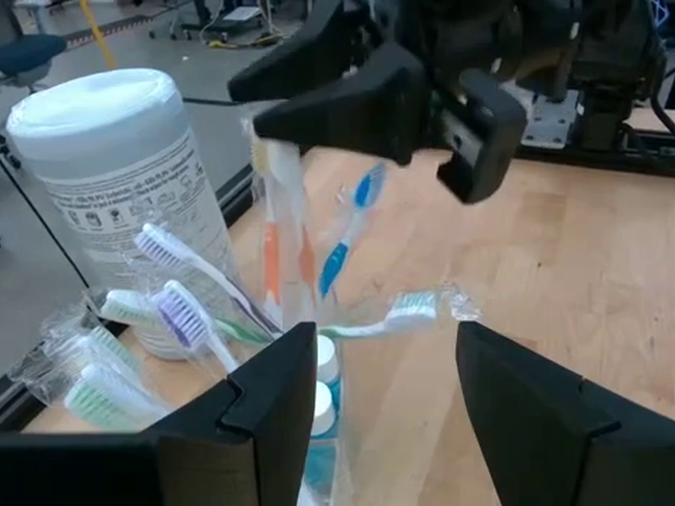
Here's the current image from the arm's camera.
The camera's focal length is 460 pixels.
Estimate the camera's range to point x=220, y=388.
7.2 centimetres
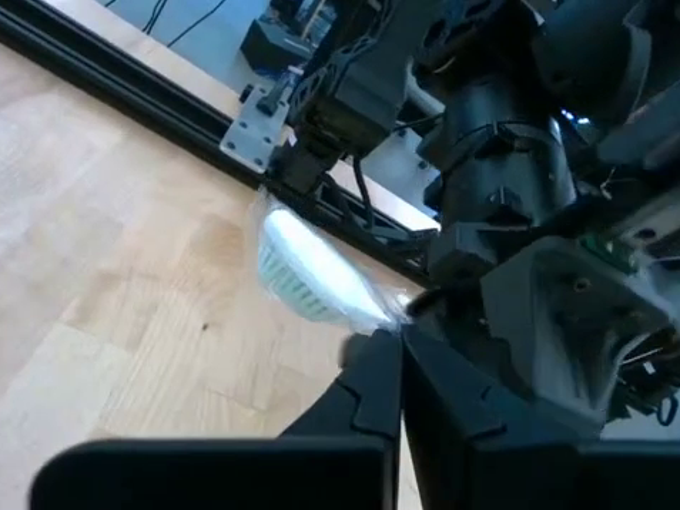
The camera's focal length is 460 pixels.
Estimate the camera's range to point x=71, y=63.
41.5 centimetres
